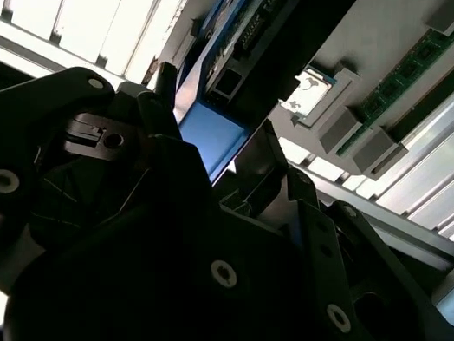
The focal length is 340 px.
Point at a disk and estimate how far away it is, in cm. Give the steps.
Location: (307, 94)
Edge pixels: (291, 110), (320, 74)
Apparent size = √((320 - 291)² + (110 - 74)²) = 46 px
Physical size ≈ 3.4 cm
Depth = focal length × physical size / apparent size = 340 × 3.4 / 46 = 25.1 cm
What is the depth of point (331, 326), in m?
0.065
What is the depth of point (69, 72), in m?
0.106
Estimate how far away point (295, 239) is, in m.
0.089
